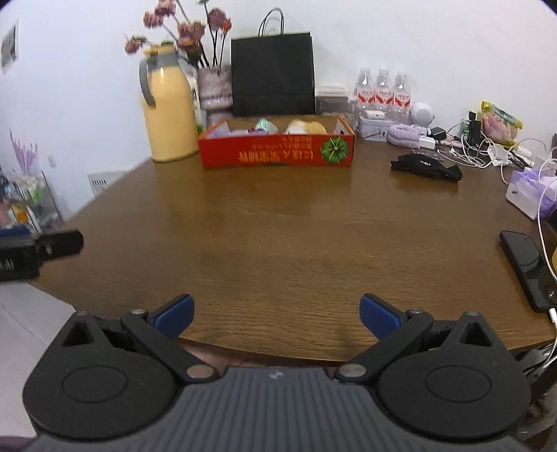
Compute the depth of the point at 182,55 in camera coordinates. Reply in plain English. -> Approximately 64 cm.
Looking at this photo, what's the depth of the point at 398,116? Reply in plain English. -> About 70 cm from the camera.
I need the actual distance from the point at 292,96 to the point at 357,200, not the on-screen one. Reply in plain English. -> Estimated: 46 cm.
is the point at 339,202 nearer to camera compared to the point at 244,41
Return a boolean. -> true
